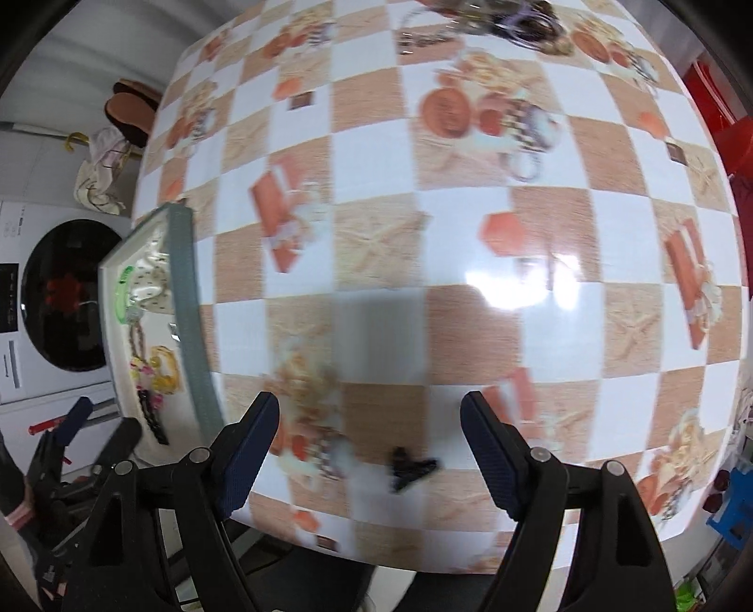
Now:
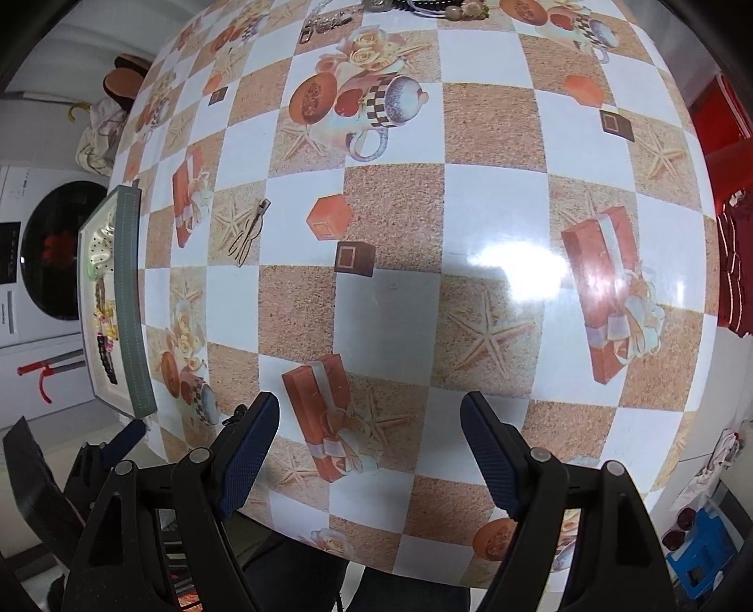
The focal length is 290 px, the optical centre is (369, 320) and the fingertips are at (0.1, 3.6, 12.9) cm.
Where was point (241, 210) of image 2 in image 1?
[385, 225]
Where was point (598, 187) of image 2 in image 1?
[676, 205]
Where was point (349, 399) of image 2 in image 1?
[536, 409]
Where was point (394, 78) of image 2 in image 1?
[524, 104]
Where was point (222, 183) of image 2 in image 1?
[344, 195]
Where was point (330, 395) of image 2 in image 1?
[517, 410]
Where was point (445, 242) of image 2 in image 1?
[602, 256]
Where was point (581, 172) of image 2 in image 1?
[666, 194]
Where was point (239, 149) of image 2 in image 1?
[361, 158]
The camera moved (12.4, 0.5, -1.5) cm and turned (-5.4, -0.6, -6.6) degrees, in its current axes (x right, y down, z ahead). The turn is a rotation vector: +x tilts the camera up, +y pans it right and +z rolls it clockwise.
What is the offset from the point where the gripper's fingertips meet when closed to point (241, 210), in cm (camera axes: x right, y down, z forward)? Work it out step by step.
Match in image 1: (385, 225)
Lens distortion: too large to triangulate
Depth by eye ≈ 20.3 cm
Right of the camera ≈ -10.2 cm
Down from the camera ≈ -8.8 cm
Offset = (right, down, depth) - fingertips = (-10.2, -8.8, 20.3) - (0.1, 3.6, 12.9) = (-10.3, -12.4, 7.4) cm
Between the fingers? no
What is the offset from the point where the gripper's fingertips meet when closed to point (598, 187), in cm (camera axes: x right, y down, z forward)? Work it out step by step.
Match in image 1: (676, 205)
Lens distortion: too large to triangulate
Depth by eye ≈ 11.8 cm
Right of the camera ≈ 13.7 cm
Down from the camera ≈ -8.0 cm
Offset = (right, down, depth) - fingertips = (13.7, -8.0, 11.8) - (0.1, 3.6, 12.9) = (13.6, -11.6, -1.1) cm
Between the fingers? no
